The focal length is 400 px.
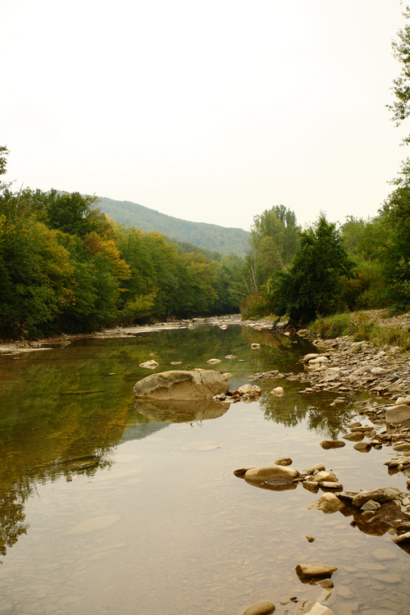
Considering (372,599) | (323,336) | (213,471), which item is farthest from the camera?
(323,336)

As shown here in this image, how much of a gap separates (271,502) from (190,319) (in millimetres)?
71153

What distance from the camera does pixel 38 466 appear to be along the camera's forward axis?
5723 mm

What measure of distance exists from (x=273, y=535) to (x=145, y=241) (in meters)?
63.9

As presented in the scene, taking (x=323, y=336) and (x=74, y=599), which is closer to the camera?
(x=74, y=599)

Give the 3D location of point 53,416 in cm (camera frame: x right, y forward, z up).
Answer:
(-329, 873, -238)

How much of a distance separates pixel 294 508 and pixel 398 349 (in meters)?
10.0

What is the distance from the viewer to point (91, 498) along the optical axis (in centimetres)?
464

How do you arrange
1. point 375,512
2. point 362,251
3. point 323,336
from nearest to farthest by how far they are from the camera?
point 375,512
point 323,336
point 362,251

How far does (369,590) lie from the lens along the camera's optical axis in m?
2.85

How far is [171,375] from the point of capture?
1049 centimetres

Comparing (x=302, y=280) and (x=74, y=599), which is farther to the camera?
(x=302, y=280)

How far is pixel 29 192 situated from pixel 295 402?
138ft

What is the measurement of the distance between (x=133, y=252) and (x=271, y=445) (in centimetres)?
4947

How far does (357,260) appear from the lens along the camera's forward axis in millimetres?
36906

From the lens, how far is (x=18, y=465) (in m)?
5.77

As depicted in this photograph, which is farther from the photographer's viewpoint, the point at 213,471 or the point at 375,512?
the point at 213,471

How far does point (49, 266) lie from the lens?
29.4 metres

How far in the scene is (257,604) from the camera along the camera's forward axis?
107 inches

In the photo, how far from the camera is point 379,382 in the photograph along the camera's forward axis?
31.6ft

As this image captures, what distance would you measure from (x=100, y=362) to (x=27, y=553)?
14.8 meters

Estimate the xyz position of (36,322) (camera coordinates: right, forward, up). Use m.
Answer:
(-11.70, 27.84, -1.05)

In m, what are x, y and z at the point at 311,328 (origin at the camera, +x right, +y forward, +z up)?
(7.81, 29.52, -1.54)
